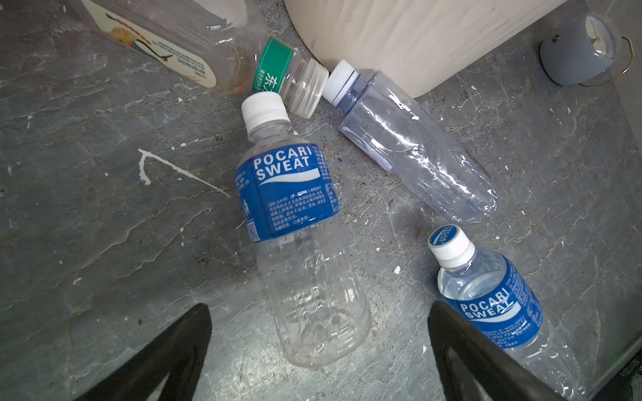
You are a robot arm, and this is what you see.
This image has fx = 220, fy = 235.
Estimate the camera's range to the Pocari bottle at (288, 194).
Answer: about 128 millimetres
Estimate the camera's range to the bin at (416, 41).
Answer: about 163 millimetres
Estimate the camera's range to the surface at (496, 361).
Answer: about 62 millimetres
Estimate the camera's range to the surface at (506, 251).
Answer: about 265 millimetres
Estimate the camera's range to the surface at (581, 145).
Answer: about 353 millimetres
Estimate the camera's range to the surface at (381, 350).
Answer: about 197 millimetres
